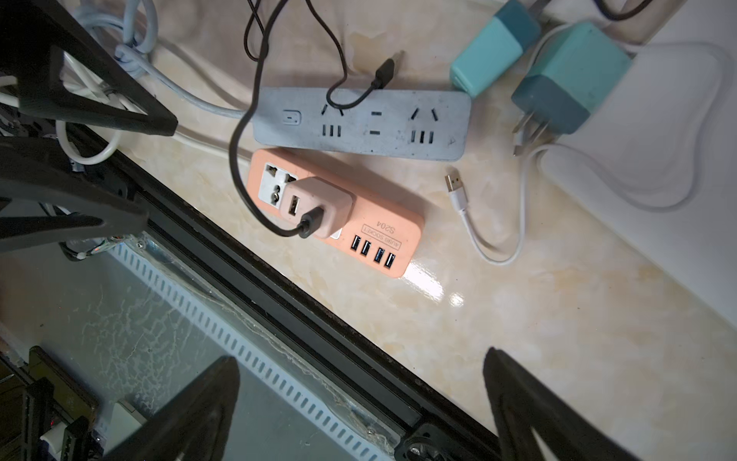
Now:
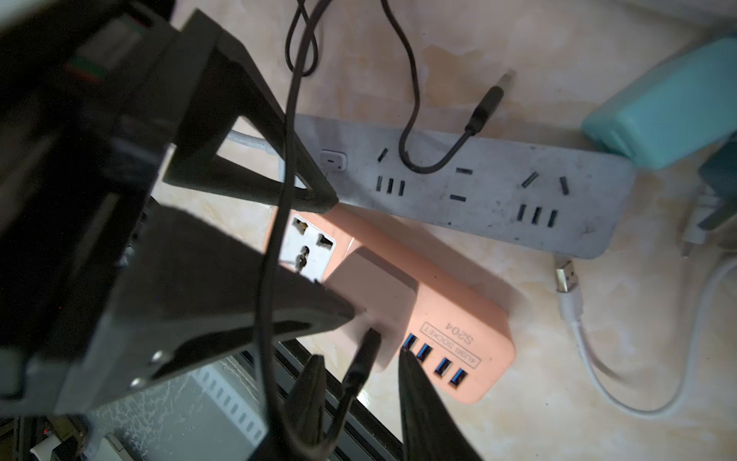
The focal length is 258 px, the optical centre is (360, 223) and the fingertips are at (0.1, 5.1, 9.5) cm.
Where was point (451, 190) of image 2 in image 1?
[370, 127]
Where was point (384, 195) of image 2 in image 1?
[328, 137]
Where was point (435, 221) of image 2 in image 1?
[363, 151]
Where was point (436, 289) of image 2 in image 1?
[368, 199]
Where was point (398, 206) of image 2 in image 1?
[338, 143]
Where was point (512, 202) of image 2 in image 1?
[407, 130]
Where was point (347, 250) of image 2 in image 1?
[304, 178]
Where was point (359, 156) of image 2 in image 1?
[309, 112]
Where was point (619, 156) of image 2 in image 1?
[462, 92]
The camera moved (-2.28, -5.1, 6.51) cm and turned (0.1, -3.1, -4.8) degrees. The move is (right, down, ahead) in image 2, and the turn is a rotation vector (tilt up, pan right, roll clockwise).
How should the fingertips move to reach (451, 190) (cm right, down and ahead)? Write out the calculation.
In image 1: (370, 127)
Lens distortion: small, but non-square pixels can throw off triangulation
Depth ~ 13.2 cm
Right of the camera = (x - centre x) * depth / focal length = (451 - 360) * 13.2 / 258 = 4.7 cm
Down from the camera = (y - centre y) * depth / focal length = (190 - 223) * 13.2 / 258 = -1.7 cm
From the fingertips = (right, down, depth) - fingertips = (4.7, -1.7, 13.2) - (0.1, 5.1, 9.5) = (4.6, -6.8, 3.7) cm
Between the fingers? no
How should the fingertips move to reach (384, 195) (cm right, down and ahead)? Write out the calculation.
In image 1: (328, 137)
Lens distortion: small, but non-square pixels can throw off triangulation
Depth ~ 14.4 cm
Right of the camera = (x - centre x) * depth / focal length = (384 - 360) * 14.4 / 258 = 1.3 cm
Down from the camera = (y - centre y) * depth / focal length = (195 - 223) * 14.4 / 258 = -1.6 cm
From the fingertips = (right, down, depth) - fingertips = (1.3, -1.6, 14.4) - (0.1, 5.1, 9.5) = (1.2, -6.7, 4.9) cm
Between the fingers? no
